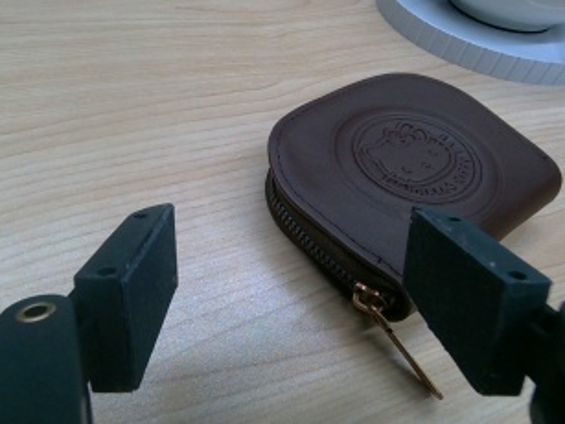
Query: What depth does the camera see the point at (83, 257) at?
Result: 5.3 in
Query: How far does the camera sit from the point at (521, 235)?
Result: 6.9 in
Query: Seen from the camera, which is farther off, the point at (519, 168) or the point at (183, 305)?
Result: the point at (519, 168)
Query: Say how far the point at (262, 26) is from the point at (83, 257).
Result: 7.5 in
Query: ok so the point at (262, 26) and the point at (129, 177), which one is further away from the camera in this shot
Result: the point at (262, 26)
